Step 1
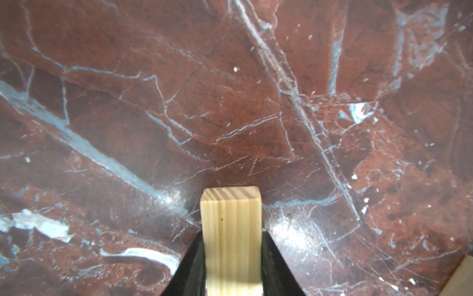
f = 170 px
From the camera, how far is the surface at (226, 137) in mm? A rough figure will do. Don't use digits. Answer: Eighty-seven millimetres
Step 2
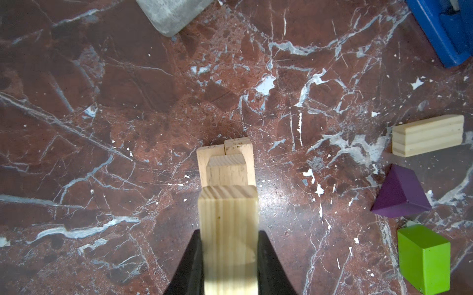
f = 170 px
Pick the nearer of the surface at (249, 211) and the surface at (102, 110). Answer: The surface at (249, 211)
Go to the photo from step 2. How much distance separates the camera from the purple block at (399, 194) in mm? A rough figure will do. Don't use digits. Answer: One hundred seventy-two millimetres
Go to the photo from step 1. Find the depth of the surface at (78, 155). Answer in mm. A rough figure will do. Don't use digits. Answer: Eighty-eight millimetres
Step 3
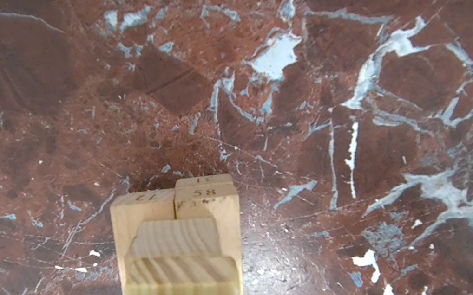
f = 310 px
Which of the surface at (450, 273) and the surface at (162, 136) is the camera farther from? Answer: The surface at (450, 273)
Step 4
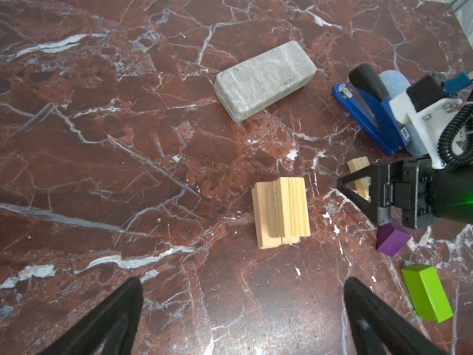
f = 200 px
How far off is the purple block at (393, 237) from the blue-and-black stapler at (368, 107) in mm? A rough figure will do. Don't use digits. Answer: Two hundred six millimetres
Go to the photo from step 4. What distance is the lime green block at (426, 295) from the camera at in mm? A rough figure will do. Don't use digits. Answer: Two hundred fifty-nine millimetres
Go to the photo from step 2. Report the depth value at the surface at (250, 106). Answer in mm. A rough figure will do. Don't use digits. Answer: One hundred sixty-eight millimetres
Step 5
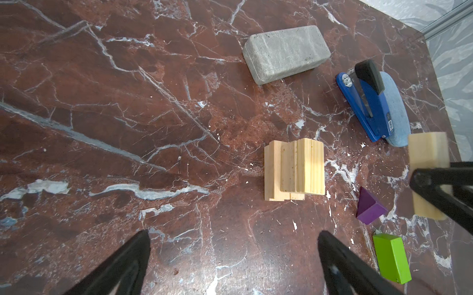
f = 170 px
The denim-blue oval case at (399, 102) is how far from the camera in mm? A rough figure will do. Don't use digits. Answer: Three hundred fifty-two millimetres
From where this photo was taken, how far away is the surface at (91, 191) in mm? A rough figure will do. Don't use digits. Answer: One hundred seventy-seven millimetres
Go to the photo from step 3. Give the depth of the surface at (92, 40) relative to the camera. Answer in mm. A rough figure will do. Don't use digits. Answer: One hundred thirty-one millimetres
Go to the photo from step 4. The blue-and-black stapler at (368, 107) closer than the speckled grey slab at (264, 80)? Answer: Nope
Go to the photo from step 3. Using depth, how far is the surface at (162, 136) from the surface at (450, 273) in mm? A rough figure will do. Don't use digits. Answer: One hundred fifty-three millimetres
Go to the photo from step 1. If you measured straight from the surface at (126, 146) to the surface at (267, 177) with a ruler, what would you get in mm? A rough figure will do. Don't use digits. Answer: Seventy-seven millimetres
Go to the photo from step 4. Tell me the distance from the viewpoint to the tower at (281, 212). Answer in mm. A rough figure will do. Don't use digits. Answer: Two hundred eleven millimetres
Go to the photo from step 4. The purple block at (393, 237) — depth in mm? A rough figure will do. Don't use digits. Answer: Two hundred seventy-eight millimetres
